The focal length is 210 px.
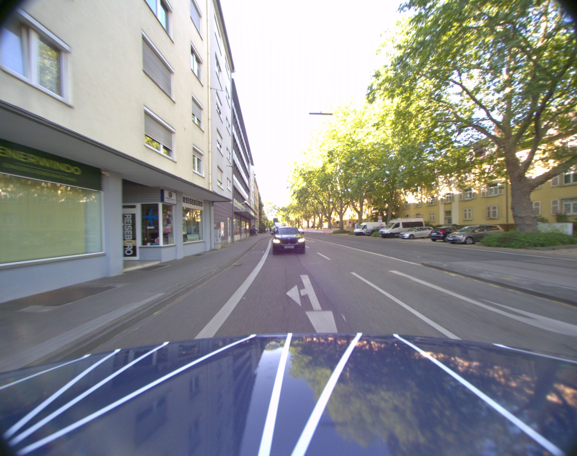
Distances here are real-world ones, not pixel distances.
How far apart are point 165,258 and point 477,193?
38.2m

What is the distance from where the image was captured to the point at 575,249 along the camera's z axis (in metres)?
12.1

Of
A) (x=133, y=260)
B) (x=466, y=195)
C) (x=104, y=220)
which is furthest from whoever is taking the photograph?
(x=466, y=195)

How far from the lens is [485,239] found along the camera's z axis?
1534 centimetres

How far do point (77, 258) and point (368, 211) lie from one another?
62.3 m

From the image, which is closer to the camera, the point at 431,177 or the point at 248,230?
the point at 431,177

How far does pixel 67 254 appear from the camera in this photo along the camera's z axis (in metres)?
5.68

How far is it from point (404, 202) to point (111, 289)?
49.9m

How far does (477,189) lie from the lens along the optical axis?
28830 mm

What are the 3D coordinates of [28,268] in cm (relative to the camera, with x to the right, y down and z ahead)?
(-556, 86, 443)

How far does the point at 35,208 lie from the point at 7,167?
4.20 ft

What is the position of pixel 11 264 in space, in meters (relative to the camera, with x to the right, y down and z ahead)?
(-6.12, 0.80, 4.60)

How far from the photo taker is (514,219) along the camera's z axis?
14.5 metres

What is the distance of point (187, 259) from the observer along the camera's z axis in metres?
10.2

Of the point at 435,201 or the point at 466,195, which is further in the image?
the point at 435,201

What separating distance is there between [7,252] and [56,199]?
5.18ft

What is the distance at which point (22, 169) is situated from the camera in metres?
4.35

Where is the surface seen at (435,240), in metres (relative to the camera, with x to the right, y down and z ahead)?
(14.77, 1.25, 20.61)

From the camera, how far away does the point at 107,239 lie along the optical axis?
19.9 ft

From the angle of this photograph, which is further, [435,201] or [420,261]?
[435,201]

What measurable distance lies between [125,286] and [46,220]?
2457 mm

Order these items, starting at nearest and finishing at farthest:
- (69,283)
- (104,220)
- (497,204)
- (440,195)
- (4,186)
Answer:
(4,186)
(69,283)
(104,220)
(497,204)
(440,195)

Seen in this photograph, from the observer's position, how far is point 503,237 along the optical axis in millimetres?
14233
